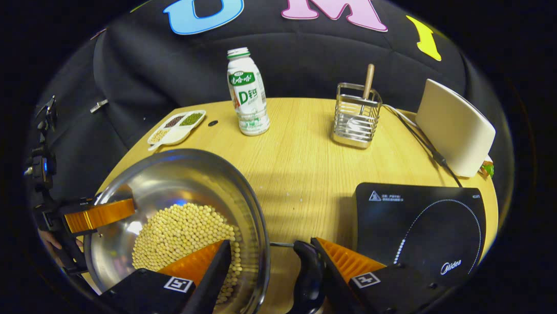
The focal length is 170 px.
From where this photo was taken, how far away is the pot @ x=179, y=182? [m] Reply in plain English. From the viewpoint of this photo, the pot @ x=179, y=182 is 0.20 meters away.
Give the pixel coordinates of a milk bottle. x=247, y=93
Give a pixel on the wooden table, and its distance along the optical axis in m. x=297, y=146, 0.30 meters
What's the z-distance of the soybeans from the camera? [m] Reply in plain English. From the lens, the soybeans is about 0.16 meters away.
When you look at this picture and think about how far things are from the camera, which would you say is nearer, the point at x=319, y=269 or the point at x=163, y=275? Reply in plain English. Of the point at x=319, y=269 and the point at x=163, y=275, the camera is closer to the point at x=163, y=275.
